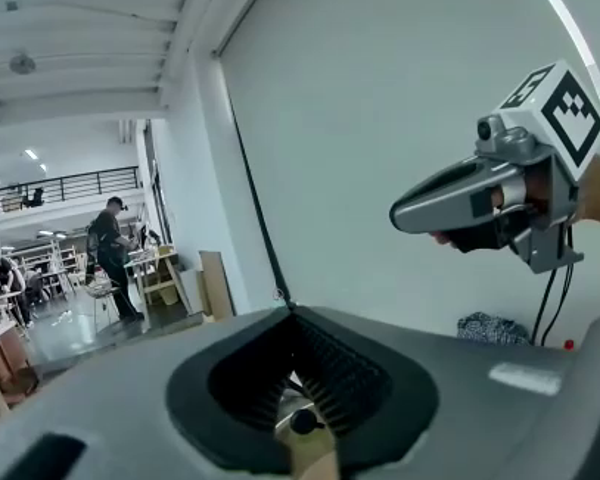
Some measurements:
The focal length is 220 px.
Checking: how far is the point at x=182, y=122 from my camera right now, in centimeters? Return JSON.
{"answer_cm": 175.5}
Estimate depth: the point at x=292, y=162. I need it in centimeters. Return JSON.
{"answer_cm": 120.7}
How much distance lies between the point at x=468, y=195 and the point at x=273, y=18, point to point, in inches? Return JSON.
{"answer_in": 59.9}
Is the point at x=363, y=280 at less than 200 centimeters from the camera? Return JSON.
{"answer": true}
